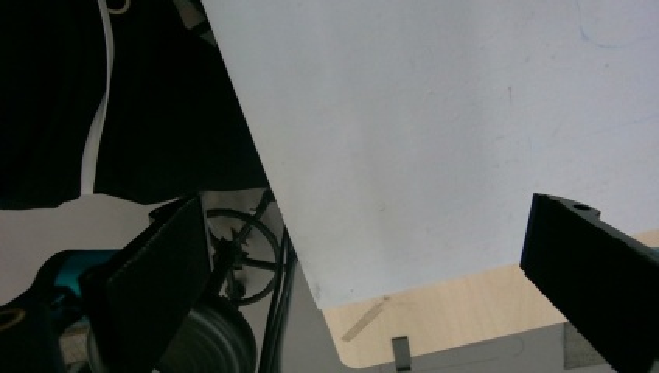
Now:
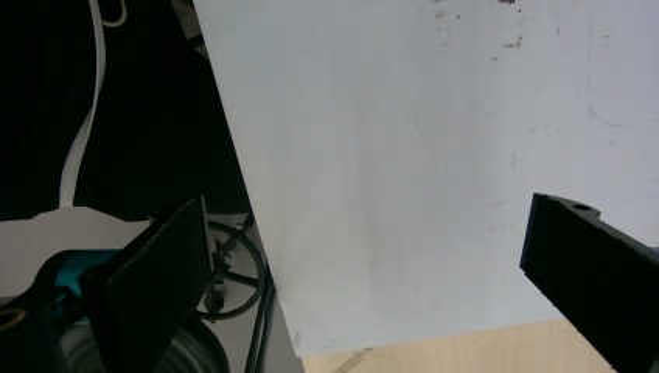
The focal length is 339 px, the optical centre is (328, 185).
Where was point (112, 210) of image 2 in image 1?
[131, 191]
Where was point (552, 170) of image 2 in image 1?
[549, 99]
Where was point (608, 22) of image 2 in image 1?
out of view
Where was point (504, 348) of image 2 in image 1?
[519, 287]
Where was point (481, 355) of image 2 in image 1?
[497, 295]
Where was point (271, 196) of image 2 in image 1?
[279, 151]
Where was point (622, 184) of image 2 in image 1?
[621, 106]
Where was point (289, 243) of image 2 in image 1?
[301, 196]
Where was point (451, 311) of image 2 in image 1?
[463, 251]
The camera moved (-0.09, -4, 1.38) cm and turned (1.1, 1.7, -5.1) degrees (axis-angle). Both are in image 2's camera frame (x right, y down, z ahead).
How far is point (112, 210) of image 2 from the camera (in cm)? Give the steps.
Match in image 1: (131, 191)
Lens distortion: small
With the camera's turn undone = (131, 191) rotated by (-1.1, -1.7, 5.1) degrees = (117, 179)
Parallax in y = 179 − 210 = -31 px
Pixels from centre = 179 − 185 = -6 px
Depth = (focal length × move down − pixels from centre × move ahead) ÷ parallax = (339 × (-4) − (-6) × 1.38) ÷ (-31) = (-1356 − (-8.28)) ÷ (-31) = -1347.72 ÷ (-31) = 43.5 cm
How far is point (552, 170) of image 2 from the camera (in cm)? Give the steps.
Match in image 1: (549, 99)
Lens distortion: small
With the camera's turn undone = (549, 99) rotated by (-1.1, -1.7, 5.1) degrees = (540, 126)
Parallax in y = 126 − 170 = -44 px
Pixels from centre = 126 − 185 = -59 px
Depth = (focal length × move down − pixels from centre × move ahead) ÷ parallax = (339 × (-4) − (-59) × 1.38) ÷ (-44) = (-1356 − (-81.42)) ÷ (-44) = -1274.58 ÷ (-44) = 29.0 cm
